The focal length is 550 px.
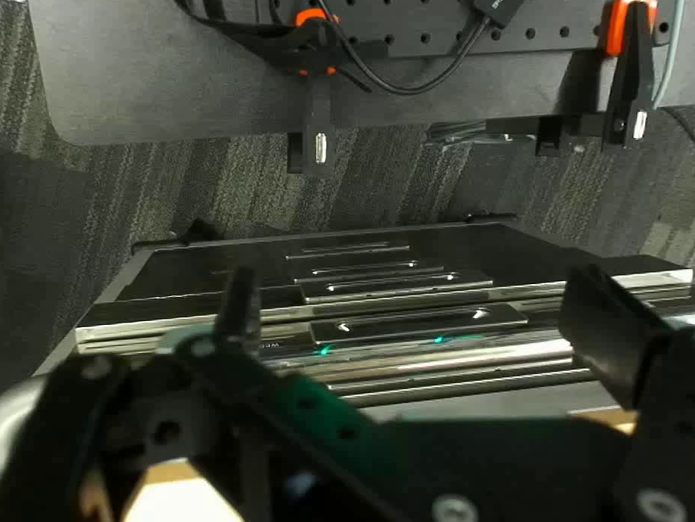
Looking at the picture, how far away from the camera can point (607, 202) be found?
134.0 cm

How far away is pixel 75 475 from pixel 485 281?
610mm

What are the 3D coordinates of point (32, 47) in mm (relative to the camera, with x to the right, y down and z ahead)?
(-601, -407, 1040)

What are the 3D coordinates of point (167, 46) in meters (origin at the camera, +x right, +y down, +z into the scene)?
(-0.117, -0.140, 0.357)

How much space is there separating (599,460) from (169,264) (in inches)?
31.05

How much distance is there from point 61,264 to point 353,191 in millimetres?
642

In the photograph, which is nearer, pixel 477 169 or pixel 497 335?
pixel 497 335

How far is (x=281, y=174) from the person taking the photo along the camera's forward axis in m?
1.180

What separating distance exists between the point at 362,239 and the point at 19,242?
715 millimetres

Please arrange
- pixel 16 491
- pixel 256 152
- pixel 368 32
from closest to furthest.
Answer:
pixel 16 491, pixel 368 32, pixel 256 152

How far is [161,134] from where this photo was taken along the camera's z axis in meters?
0.375

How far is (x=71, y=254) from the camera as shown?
3.772ft

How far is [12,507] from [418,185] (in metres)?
1.205

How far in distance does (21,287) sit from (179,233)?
13.78 inches

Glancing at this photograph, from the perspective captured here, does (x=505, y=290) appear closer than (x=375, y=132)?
Yes

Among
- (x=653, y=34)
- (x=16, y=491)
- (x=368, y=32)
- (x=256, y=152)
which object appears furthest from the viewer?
(x=256, y=152)

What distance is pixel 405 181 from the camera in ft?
4.048

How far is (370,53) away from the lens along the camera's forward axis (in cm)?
35.3

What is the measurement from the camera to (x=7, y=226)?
1112 millimetres

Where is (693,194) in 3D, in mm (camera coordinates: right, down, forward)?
(836, -161, 1379)

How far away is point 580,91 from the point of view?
0.415 m

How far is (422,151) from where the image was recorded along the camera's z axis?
122.2 cm

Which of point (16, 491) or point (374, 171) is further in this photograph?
point (374, 171)
